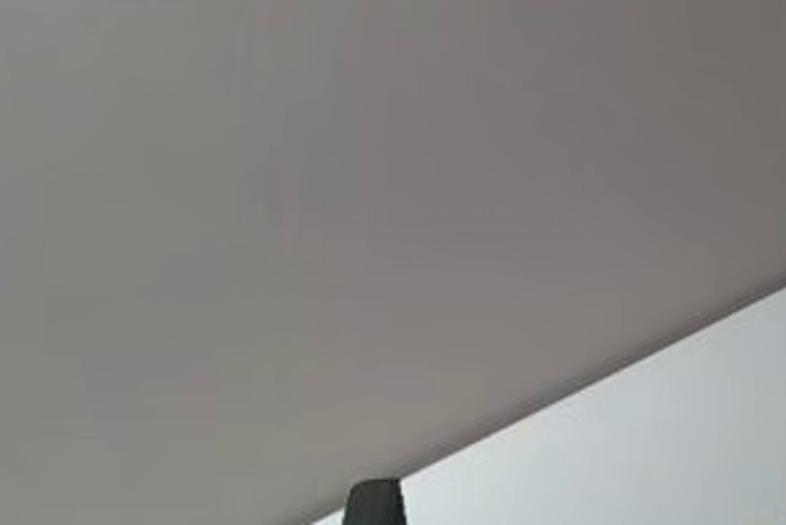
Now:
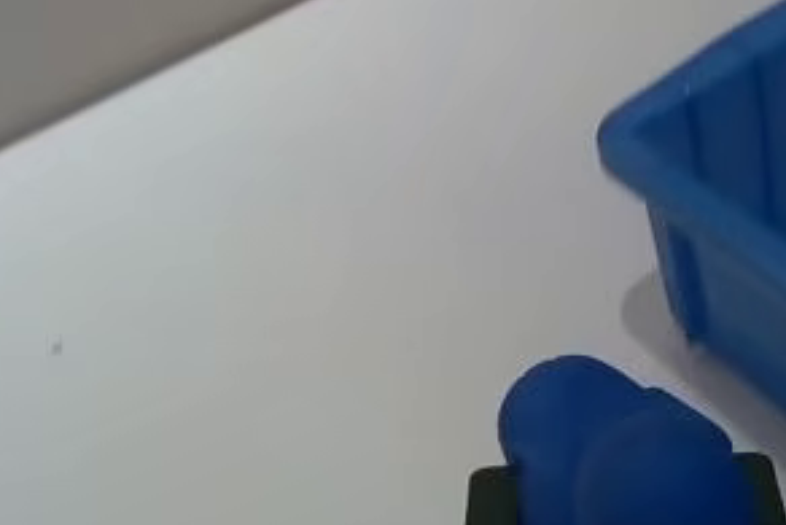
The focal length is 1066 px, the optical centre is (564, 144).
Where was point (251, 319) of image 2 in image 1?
out of view
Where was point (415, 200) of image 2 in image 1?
out of view
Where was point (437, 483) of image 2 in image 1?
out of view
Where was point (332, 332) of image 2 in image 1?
out of view
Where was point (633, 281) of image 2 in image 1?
out of view
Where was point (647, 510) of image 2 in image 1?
out of view
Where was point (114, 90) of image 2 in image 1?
out of view
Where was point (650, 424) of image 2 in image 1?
out of view
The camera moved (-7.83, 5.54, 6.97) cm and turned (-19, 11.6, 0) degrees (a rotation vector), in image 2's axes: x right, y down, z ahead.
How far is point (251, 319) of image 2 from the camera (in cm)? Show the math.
In image 1: out of view, so can't triangulate
Estimated depth: about 33.9 cm
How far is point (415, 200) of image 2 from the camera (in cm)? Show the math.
In image 1: out of view, so can't triangulate
Estimated depth: about 37.0 cm
